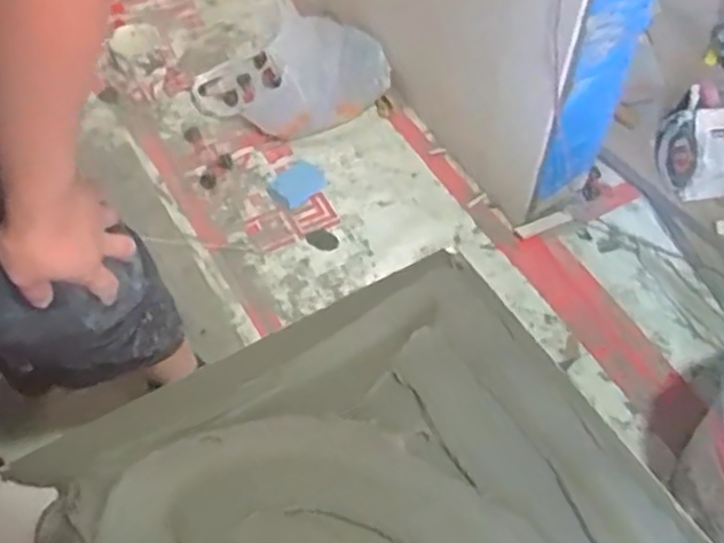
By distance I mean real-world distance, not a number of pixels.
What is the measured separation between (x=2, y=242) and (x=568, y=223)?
105.6cm

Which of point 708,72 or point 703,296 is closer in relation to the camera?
point 703,296

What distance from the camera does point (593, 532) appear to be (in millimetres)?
668

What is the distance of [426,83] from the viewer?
1532 mm

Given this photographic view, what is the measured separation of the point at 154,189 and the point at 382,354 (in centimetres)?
84.7

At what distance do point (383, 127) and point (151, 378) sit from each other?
2.551 ft

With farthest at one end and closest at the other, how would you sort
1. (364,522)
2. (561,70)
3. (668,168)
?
(668,168) → (561,70) → (364,522)

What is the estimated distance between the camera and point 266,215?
1435 mm

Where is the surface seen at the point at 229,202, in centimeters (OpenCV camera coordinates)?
(-26.2, -13.6, 146.9)

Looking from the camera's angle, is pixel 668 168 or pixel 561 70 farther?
pixel 668 168

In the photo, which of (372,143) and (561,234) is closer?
(561,234)

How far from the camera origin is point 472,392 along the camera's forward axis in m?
0.76

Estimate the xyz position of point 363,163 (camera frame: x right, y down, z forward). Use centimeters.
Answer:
(0.3, -21.9, 151.5)

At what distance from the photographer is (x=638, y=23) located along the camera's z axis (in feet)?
3.74

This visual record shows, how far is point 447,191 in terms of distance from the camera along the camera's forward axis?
57.98 inches

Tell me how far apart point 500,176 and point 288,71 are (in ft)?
1.50

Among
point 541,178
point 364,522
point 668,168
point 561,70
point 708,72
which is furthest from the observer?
point 708,72

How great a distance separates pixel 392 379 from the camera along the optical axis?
2.512ft

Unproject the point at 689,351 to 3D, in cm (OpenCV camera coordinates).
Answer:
(53.9, 13.2, 122.5)

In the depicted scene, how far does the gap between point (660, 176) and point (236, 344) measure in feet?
2.84

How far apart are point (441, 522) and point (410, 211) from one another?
2.672ft

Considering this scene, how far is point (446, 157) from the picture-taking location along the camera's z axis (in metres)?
1.53

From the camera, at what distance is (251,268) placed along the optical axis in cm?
137.1
